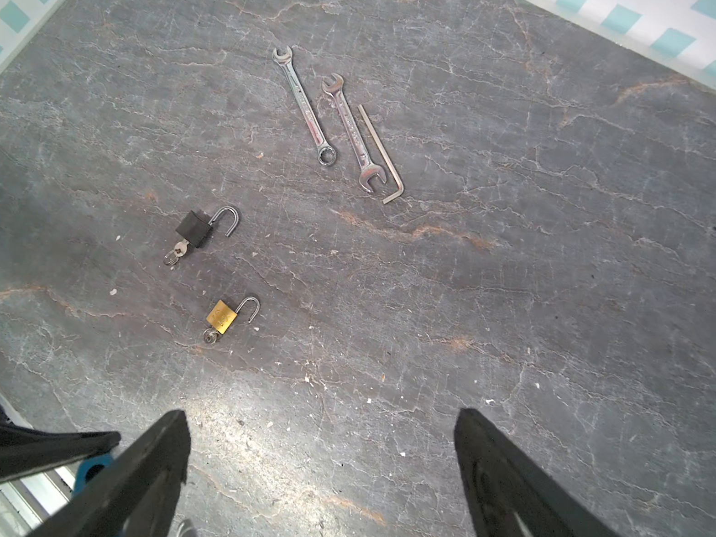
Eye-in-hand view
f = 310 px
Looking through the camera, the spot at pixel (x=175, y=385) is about 30 cm away.
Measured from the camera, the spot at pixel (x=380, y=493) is 30 cm away.
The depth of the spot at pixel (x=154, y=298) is 32 cm.
